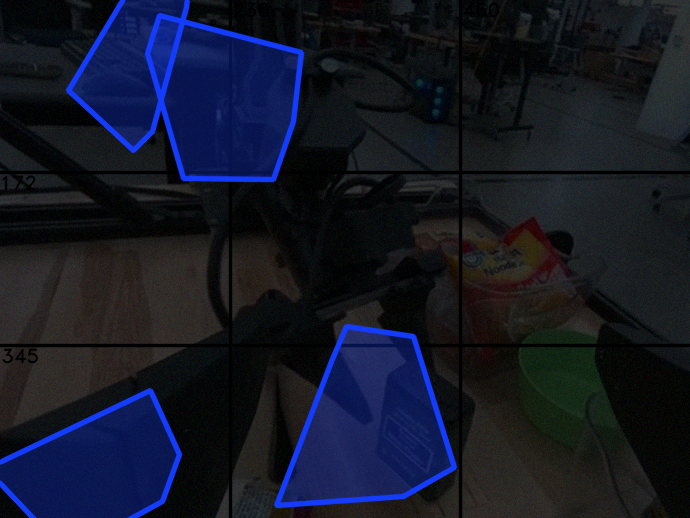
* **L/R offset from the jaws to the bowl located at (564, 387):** 15 centimetres to the right
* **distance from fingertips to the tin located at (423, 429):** 22 centimetres
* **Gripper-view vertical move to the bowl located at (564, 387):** Down
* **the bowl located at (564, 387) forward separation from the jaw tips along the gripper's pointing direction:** 28 centimetres
